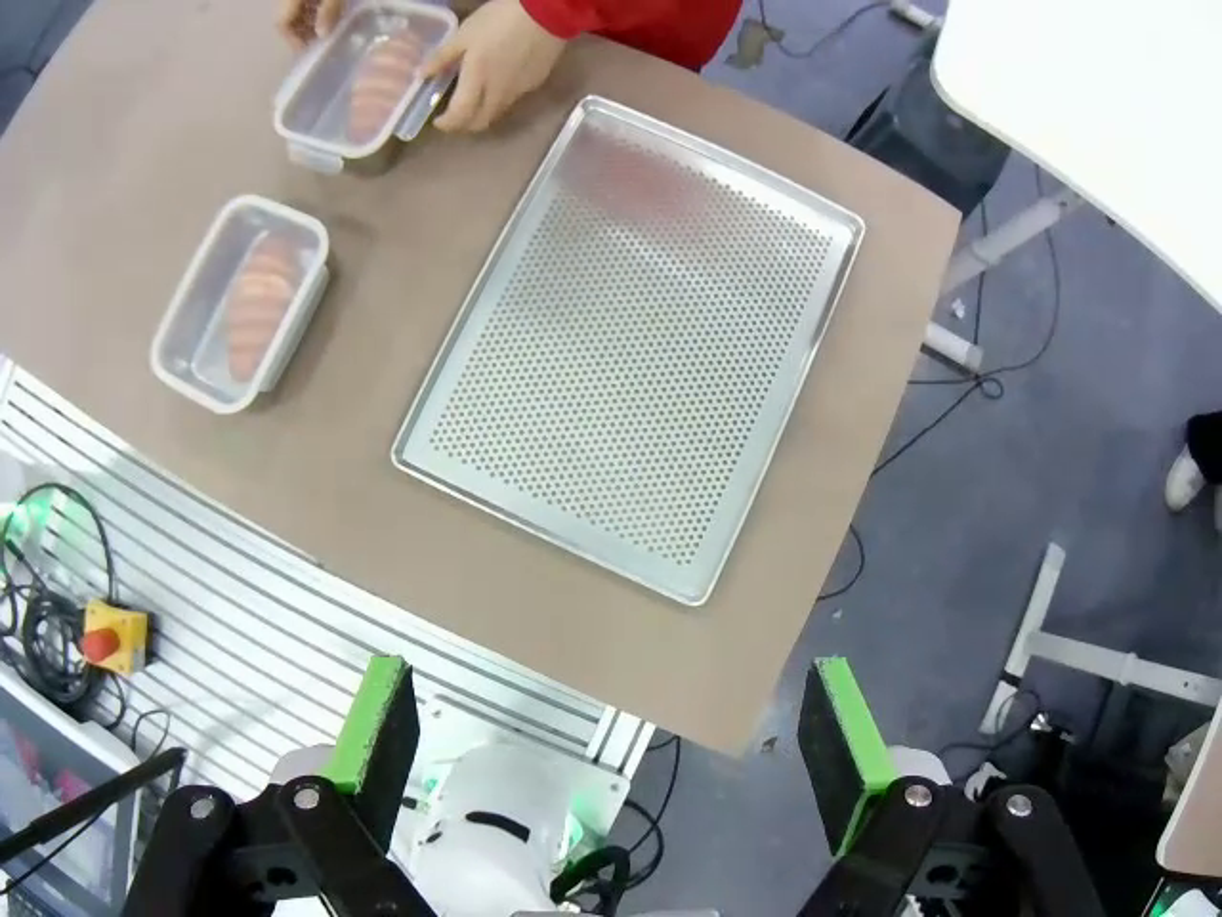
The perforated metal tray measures 30.8 cm across.
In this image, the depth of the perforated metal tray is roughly 61.0 cm.
